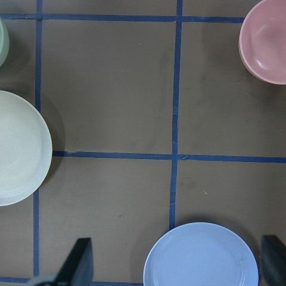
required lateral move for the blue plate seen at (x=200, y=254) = right
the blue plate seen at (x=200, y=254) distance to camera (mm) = 501
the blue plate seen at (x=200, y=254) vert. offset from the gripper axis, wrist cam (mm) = down 181
